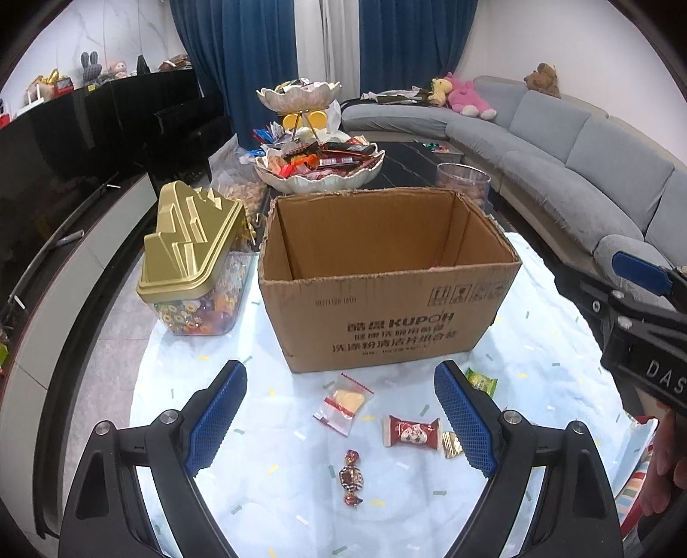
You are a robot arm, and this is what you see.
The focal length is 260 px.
**I need to know which is nearer the camera, the open cardboard box at [387, 301] or the spot at pixel [394, 348].**
the open cardboard box at [387, 301]

**Is the gold-lidded candy jar at [193, 262] in front of the dark twisted candy at [351, 477], as seen from the camera?**
no

**How much is the distance from the dark twisted candy at [351, 477] to the spot at pixel [261, 384], in inches?**
5.9 inches

**How far is the red-and-white candy at [411, 432] located from the yellow biscuit at [344, 404], in inches?**
3.0 inches

**So how far away from us is the red-and-white candy at [411, 432] in this picture, in inches?**
9.1 inches

